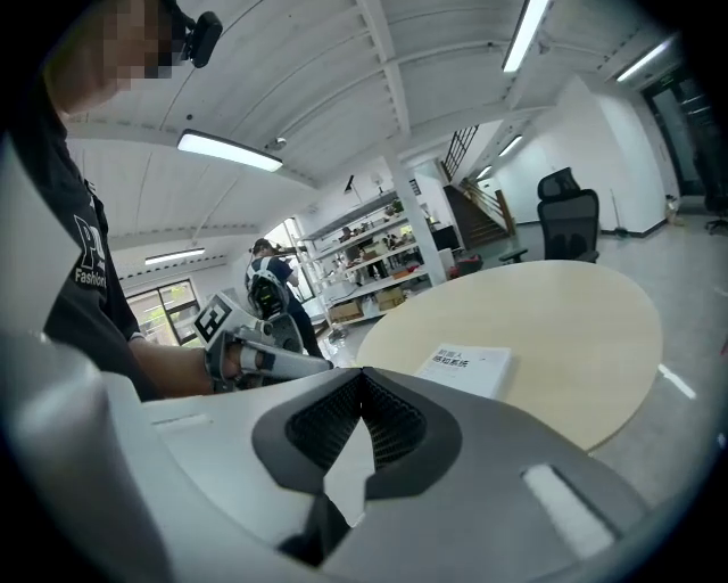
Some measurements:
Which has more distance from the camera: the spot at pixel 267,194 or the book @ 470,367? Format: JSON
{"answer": "spot at pixel 267,194"}
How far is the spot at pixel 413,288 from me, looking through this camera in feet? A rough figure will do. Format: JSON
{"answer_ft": 9}
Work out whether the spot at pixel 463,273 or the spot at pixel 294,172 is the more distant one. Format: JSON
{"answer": "spot at pixel 294,172"}
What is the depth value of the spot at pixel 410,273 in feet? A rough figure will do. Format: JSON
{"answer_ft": 8}
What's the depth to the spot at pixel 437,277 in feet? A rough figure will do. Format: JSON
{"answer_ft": 8}
